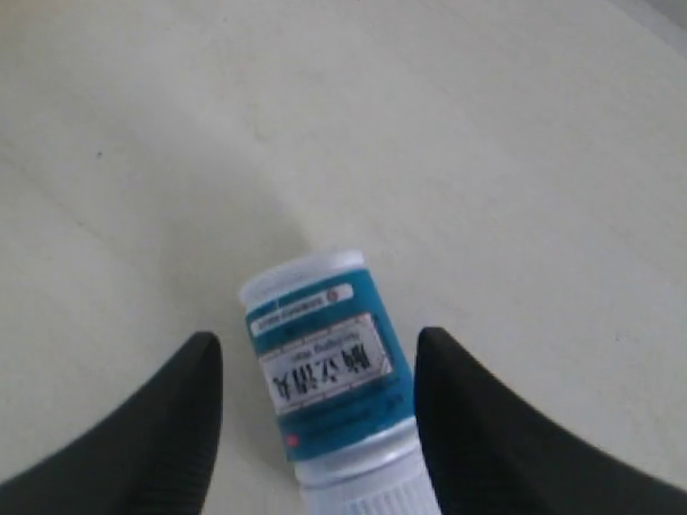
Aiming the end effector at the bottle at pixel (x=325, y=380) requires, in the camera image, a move down.
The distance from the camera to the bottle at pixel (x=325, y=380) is 13 cm.
